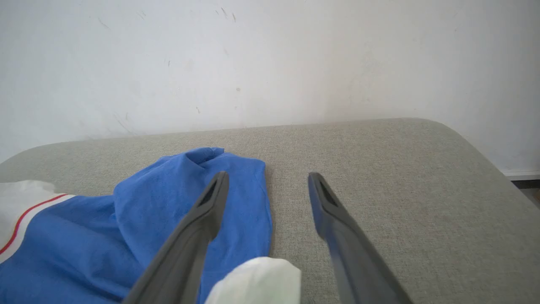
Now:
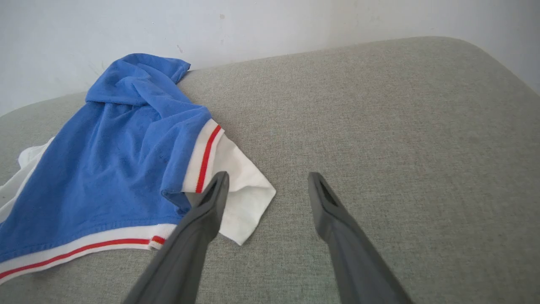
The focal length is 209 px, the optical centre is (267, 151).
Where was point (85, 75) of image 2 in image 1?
[109, 123]
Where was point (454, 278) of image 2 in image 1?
out of view
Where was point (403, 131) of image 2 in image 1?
[387, 208]
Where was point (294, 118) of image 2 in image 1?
[296, 188]
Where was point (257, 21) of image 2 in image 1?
[267, 95]
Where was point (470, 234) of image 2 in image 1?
out of view
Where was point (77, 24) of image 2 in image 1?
[113, 82]
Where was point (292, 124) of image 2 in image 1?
[294, 193]
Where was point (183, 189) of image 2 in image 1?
hidden
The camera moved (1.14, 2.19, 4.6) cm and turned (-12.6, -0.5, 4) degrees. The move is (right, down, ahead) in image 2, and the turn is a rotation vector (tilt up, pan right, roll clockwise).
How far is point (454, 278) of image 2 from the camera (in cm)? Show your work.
Same point in image 1: out of view, so can't triangulate
Estimated depth ≈ 12.9 cm
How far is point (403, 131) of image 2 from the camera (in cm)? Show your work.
Same point in image 1: (387, 208)
Lens distortion: small
With the camera's turn undone = (387, 208) rotated by (12.6, 0.5, -4) degrees = (388, 153)
Shift in y = 153 - 131 = 22 px
Pixels from centre = 153 - 151 = 2 px
Depth = (focal length · move down - pixels from centre · move ahead) / shift = (209 · 2.19 - 2 · 4.6) / 22 = (457.71 - 9.2) / 22 = 448.51 / 22 = 20.4 cm
